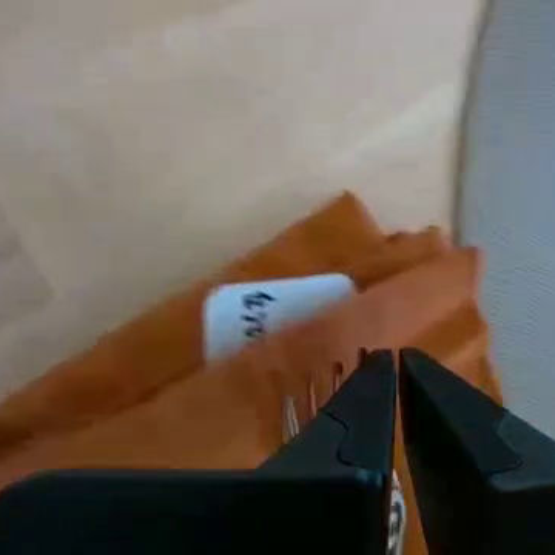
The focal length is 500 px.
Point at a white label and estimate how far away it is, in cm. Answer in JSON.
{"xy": [276, 310], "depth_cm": 10.3}
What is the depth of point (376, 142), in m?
0.13
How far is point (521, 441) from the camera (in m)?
0.07
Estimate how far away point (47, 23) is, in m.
0.10
